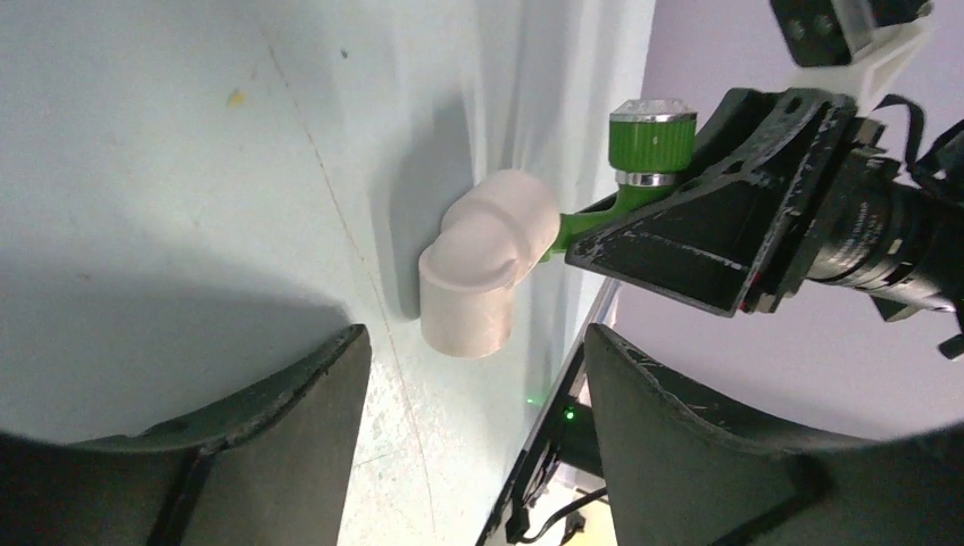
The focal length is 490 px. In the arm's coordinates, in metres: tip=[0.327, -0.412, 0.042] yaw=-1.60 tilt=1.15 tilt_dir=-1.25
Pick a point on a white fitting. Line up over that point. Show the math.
White fitting: pixel (500, 222)
Where the gripper would land: (437, 320)
Offset right in the picture ~ 0.031 m
Offset up in the picture ~ 0.022 m
Picture right, in the arm's axes = (cos(yaw), sin(yaw)) = (cos(-1.60), sin(-1.60)) = (-0.029, -1.000)
Picture up, in the arm's axes = (-sin(yaw), cos(yaw)) = (1.000, -0.029)
Move = offset right * picture right + offset up * picture up = 0.031 * (-0.029, -1.000) + 0.022 * (1.000, -0.029) = (0.021, -0.032) m
Goal = tip + move = (0.327, -0.412) + (0.021, -0.032) = (0.348, -0.444) m
Distance to move = sqrt(0.021**2 + (-0.032)**2) = 0.038 m
Lined up before moving (within 0.02 m)? 0.038 >= 0.02, so no
